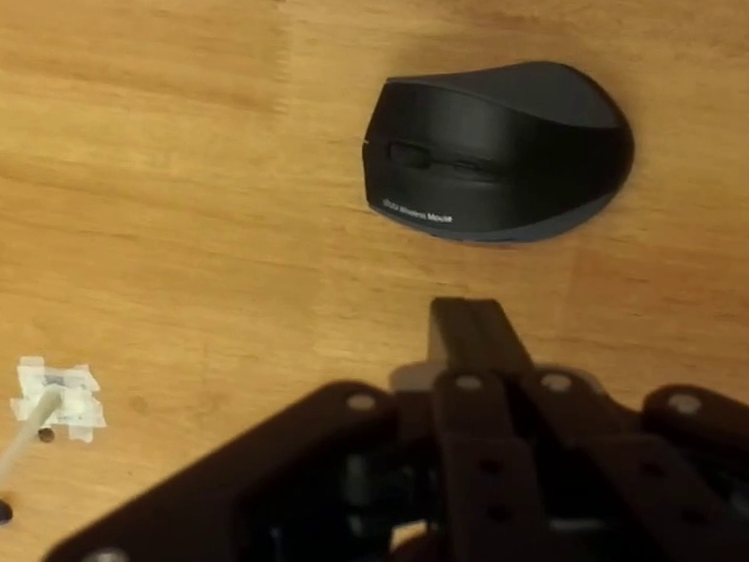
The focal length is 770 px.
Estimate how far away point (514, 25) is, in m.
0.30
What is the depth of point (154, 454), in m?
0.39
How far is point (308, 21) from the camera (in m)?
0.31
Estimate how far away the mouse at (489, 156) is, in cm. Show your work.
True size ~ 10.2 cm
Edges: (364, 171), (633, 139)
Size in pixels = sqrt((633 - 364)**2 + (171 - 139)**2) = 271 px
Depth = focal length * true size / size in pixels = 770 * 10.2 / 271 = 29.0 cm
